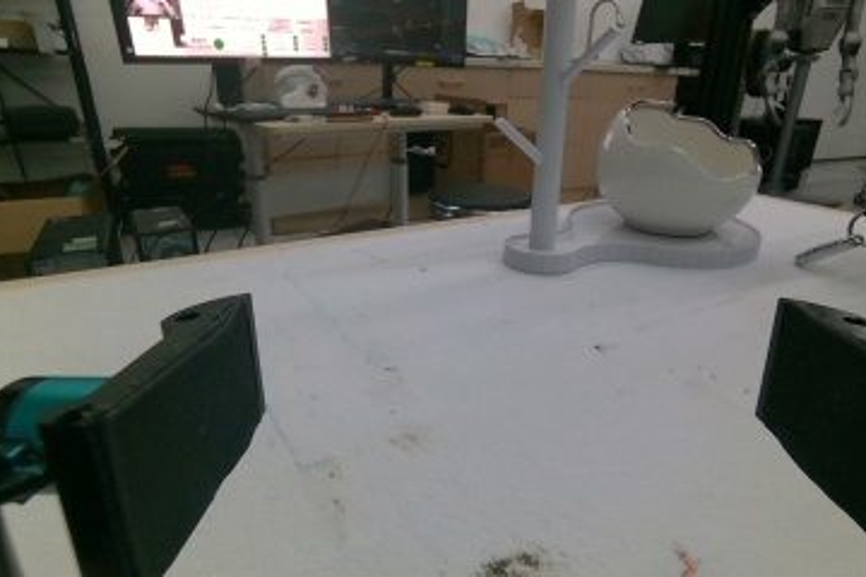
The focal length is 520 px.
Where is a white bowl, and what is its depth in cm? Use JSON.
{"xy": [679, 171], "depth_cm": 40.2}
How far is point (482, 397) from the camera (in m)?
0.244
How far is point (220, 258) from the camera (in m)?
0.404
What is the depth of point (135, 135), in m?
2.183
